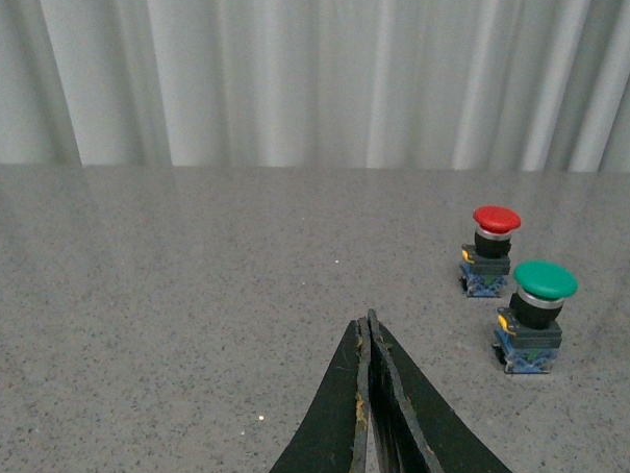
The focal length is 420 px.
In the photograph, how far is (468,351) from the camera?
1.022 ft

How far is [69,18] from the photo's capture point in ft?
1.906

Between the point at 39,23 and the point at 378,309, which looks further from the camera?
the point at 39,23

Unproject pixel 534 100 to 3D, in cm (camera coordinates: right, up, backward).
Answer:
(34.0, 21.0, -63.5)

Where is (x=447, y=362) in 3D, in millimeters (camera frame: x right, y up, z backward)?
(97, -92, -302)

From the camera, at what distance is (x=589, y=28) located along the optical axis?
23.05 inches

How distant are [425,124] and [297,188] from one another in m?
0.237

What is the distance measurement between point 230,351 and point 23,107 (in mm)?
597

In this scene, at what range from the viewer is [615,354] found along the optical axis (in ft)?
1.013

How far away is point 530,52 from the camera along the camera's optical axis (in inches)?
23.97

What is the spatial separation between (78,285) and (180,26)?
396 millimetres

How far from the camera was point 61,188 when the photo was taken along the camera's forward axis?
0.602 meters

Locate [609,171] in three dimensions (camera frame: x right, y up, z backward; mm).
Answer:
(493, 109, -684)

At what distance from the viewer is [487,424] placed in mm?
256

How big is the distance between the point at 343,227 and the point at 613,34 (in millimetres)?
485

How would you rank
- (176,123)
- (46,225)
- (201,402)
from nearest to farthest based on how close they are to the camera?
(201,402) → (46,225) → (176,123)

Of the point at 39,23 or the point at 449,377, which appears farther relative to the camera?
the point at 39,23

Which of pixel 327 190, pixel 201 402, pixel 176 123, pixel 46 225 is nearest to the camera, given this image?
pixel 201 402

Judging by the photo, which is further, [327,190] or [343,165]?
[343,165]

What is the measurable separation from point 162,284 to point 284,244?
13.3 cm

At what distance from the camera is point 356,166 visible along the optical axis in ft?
2.234

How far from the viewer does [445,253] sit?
0.438 meters

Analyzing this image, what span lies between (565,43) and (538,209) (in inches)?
9.85
